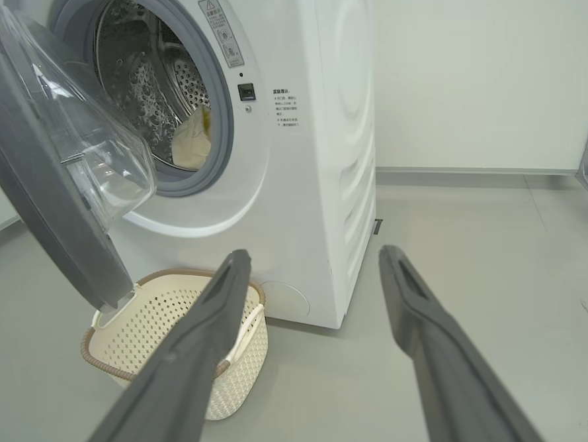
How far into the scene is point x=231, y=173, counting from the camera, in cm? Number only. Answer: 52.3
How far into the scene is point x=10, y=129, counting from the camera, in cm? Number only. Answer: 25.5
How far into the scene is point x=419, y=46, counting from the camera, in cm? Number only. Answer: 86.6
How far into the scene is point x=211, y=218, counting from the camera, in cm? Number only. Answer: 59.4
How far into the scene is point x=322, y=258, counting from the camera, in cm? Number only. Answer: 53.3
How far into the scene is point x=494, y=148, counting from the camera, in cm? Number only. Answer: 94.7
